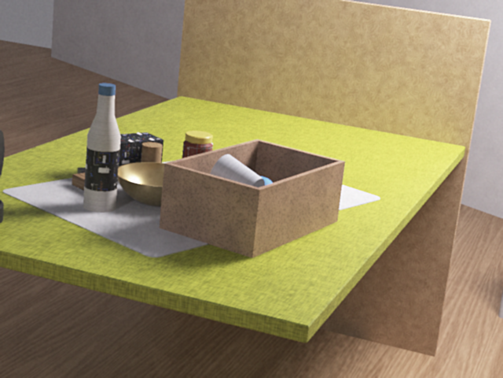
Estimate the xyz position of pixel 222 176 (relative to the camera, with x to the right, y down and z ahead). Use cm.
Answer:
(-5.1, -2.3, 181.3)

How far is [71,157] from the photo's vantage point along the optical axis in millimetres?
2247

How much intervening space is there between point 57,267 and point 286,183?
0.418 metres

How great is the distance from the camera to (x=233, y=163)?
71.79 inches

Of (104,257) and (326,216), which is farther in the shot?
(326,216)

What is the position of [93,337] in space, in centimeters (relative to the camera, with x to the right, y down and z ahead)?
(-42.7, 40.1, 281.0)

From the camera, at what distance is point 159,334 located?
113.10 inches

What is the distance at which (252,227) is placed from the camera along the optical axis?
68.41 inches

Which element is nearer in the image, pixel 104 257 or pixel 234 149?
pixel 104 257

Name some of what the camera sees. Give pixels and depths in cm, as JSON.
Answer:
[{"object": "bottle", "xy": [102, 155], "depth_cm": 187.0}]

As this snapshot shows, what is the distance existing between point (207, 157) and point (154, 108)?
3.078ft

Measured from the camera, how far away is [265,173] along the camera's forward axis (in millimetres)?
2056

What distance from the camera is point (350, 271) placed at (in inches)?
68.54

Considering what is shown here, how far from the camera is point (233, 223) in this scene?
1759mm

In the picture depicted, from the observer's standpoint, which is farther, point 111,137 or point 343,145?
point 343,145

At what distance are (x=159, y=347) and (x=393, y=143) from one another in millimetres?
827

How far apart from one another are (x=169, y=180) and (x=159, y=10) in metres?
4.261

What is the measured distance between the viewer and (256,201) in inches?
67.88
